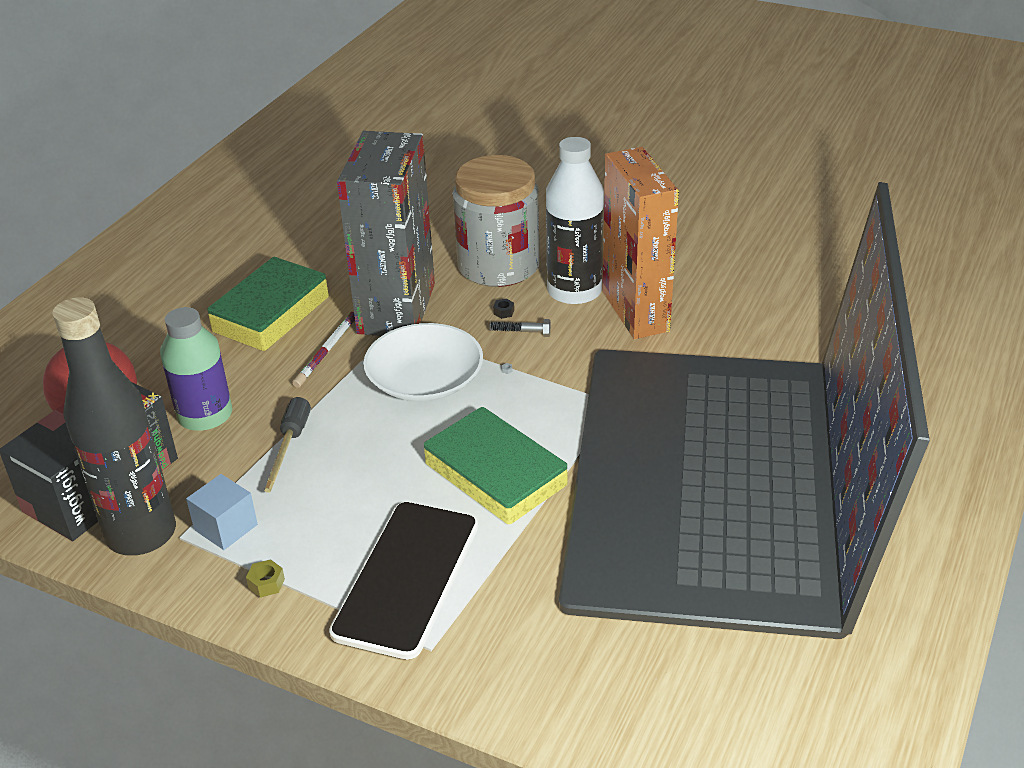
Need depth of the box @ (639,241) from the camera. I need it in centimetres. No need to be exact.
120 centimetres
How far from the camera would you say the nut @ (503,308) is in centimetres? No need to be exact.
130 centimetres
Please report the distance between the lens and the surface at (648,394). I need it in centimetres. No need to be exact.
119 centimetres
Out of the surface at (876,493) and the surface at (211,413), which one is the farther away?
The surface at (211,413)
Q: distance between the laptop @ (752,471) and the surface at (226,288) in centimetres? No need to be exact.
60 centimetres
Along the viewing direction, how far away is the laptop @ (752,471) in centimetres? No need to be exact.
111 centimetres
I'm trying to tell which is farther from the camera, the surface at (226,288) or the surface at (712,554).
The surface at (226,288)
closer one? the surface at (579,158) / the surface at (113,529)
The surface at (113,529)
